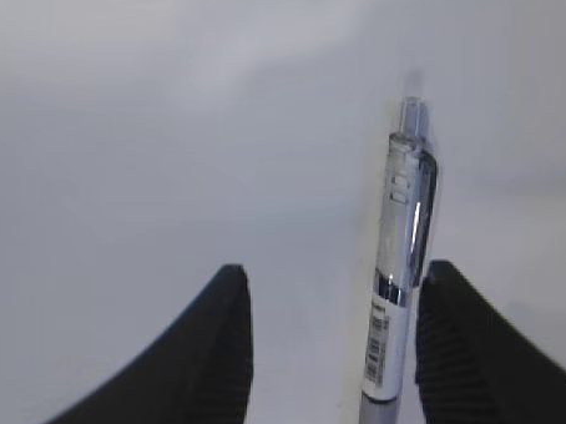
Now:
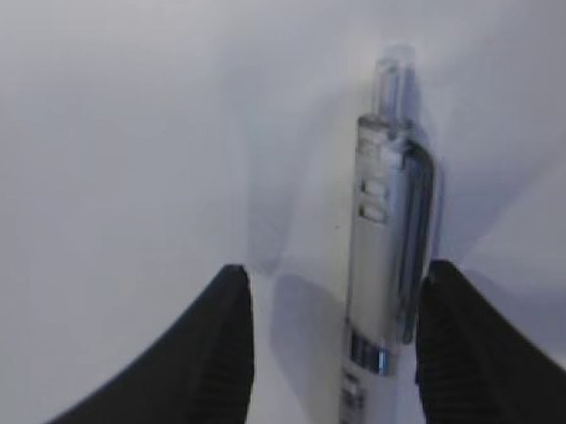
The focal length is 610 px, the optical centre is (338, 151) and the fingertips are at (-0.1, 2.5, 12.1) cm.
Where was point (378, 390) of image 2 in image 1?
[397, 316]
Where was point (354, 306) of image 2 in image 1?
[381, 259]
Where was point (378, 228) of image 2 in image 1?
[401, 207]
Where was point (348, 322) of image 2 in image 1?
[377, 270]
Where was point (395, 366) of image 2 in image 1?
[407, 301]
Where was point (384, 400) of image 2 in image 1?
[400, 324]
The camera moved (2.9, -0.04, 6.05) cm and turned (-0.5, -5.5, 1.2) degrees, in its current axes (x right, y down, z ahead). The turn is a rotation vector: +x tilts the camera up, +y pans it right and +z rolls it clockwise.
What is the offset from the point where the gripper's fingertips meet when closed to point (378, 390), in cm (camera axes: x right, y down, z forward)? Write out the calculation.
Same point in image 1: (397, 316)
Lens distortion: small
Without the rotation = (397, 316) rotated by (0.5, 5.5, -1.2) degrees = (460, 311)
Disparity in x = 460 - 378 = 82 px
Pixels from centre = 460 - 338 = 122 px
Depth = (focal length × move right - pixels from centre × move ahead) / disparity = (610 × 2.9 - 122 × 6.05) / 82 = (1769 - 738.1) / 82 = 1030.9 / 82 = 12.6 cm
Right of the camera = (x - centre x) × depth / focal length = (378 - 338) × 12.6 / 610 = 0.8 cm
Down from the camera = (y - centre y) × depth / focal length = (390 - 151) × 12.6 / 610 = 4.9 cm
From the fingertips = (right, down, depth) - fingertips = (0.8, 4.9, 12.6) - (-0.1, 2.5, 12.1) = (0.9, 2.4, 0.5) cm
Between the fingers? no
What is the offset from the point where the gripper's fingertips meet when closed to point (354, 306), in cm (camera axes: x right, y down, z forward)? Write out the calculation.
Same point in image 1: (381, 259)
Lens distortion: small
Without the rotation = (381, 259) rotated by (0.5, 5.5, -1.2) degrees = (443, 253)
Disparity in x = 443 - 354 = 89 px
Pixels from centre = 443 - 338 = 105 px
Depth = (focal length × move right - pixels from centre × move ahead) / disparity = (610 × 2.9 - 105 × 6.05) / 89 = (1769 - 635.25) / 89 = 1133.75 / 89 = 12.7 cm
Right of the camera = (x - centre x) × depth / focal length = (354 - 338) × 12.7 / 610 = 0.3 cm
Down from the camera = (y - centre y) × depth / focal length = (306 - 151) × 12.7 / 610 = 3.2 cm
From the fingertips = (right, down, depth) - fingertips = (0.3, 3.2, 12.7) - (-0.1, 2.5, 12.1) = (0.4, 0.7, 0.6) cm
Between the fingers? yes
